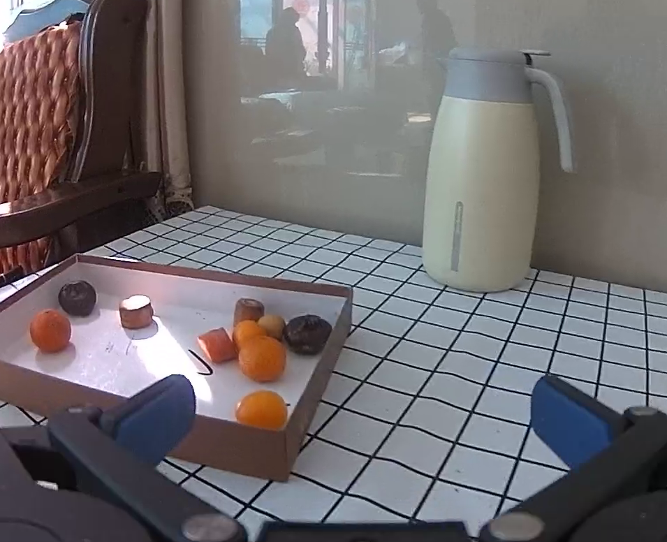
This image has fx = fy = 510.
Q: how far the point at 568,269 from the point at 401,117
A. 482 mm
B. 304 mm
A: B
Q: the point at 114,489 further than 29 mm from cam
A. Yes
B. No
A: A
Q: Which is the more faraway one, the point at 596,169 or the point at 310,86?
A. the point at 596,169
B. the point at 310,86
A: B
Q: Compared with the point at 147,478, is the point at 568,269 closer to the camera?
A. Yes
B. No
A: B
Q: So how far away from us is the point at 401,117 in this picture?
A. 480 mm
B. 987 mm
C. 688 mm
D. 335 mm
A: C
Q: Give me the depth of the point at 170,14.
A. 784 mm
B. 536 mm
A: A
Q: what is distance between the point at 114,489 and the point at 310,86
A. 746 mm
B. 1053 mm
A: A
